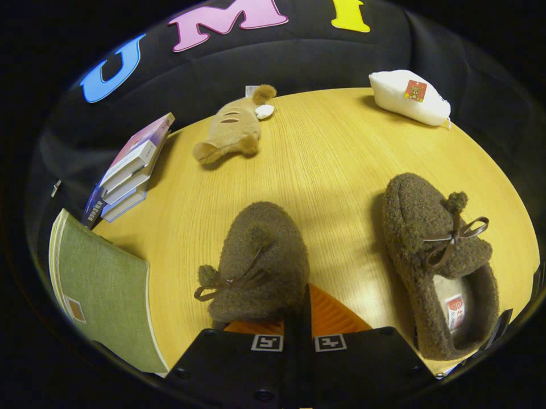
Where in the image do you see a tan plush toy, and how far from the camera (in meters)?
(230, 130), 0.293 meters

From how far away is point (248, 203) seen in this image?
256 mm

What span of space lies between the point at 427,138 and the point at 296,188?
28.7cm

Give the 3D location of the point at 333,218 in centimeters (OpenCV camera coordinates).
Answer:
(7.0, 1.9, 20.9)

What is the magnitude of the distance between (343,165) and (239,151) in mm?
194

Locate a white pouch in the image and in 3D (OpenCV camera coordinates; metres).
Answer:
(409, 96), at (0.232, -0.234, 0.211)

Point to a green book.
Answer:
(102,286)

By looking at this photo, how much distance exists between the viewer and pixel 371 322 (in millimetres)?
128

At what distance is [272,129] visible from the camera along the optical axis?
0.357 m

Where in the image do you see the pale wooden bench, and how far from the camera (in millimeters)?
(323, 165), 263 millimeters

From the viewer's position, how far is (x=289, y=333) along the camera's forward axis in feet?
0.241

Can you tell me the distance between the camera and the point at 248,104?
0.354 metres

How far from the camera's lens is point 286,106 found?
0.419m

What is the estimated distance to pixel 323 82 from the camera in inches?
19.56

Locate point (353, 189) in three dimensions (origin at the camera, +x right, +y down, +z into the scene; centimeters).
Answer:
(10.3, -2.3, 22.4)

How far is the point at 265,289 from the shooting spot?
0.106 meters

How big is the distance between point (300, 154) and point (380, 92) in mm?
252

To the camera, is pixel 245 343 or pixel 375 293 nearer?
pixel 245 343

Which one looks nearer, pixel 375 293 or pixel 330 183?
pixel 375 293

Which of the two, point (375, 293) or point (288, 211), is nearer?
point (375, 293)

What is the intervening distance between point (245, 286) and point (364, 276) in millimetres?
123
